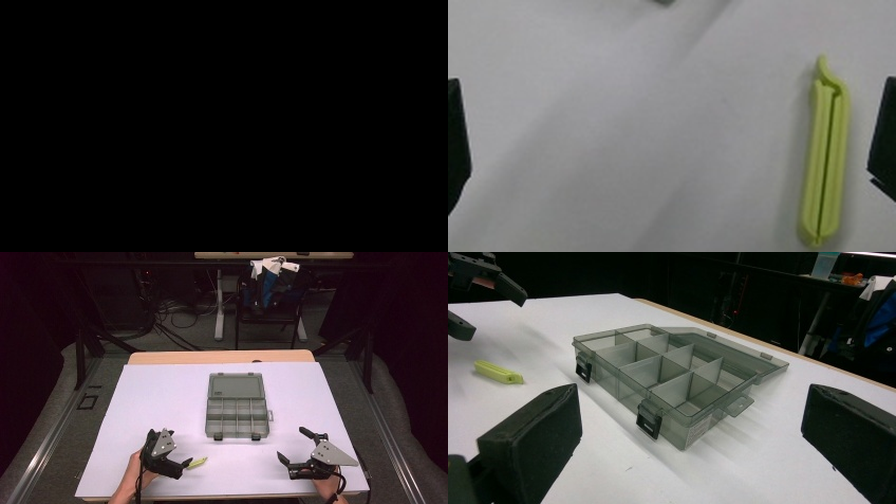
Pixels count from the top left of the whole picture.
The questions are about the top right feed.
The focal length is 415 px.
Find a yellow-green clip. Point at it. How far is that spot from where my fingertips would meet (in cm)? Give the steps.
Where the fingertips would meet: pixel (677, 99), depth ≈ 11.2 cm
Yellow-green clip: pixel (824, 153), depth ≈ 13.6 cm
Ahead = object depth − fingertip depth = 13.6 − 11.2 = 2.4 cm
Right of the fingertips ≈ 5.1 cm
Down from the fingertips ≈ 1.8 cm
Straight-line distance = √(ahead² + right² + down²) = √(2.4² + 5.1² + 1.8²) = 5.9 cm
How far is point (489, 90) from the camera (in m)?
0.176
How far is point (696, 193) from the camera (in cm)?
14.0
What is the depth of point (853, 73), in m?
0.154
